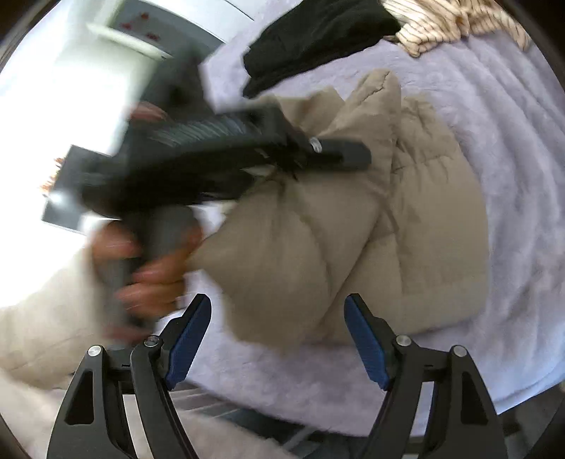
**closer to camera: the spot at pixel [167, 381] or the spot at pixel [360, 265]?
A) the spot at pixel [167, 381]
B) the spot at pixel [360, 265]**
A

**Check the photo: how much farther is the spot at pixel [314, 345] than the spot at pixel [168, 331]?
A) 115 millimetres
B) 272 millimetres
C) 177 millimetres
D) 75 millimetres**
C

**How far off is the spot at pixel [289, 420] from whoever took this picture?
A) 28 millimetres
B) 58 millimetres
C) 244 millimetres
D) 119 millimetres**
C

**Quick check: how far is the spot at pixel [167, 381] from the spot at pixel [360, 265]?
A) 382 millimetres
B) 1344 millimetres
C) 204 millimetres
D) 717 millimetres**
C

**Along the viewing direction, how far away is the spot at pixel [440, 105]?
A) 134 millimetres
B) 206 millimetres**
B

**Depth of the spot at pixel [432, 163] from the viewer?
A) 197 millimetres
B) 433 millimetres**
A

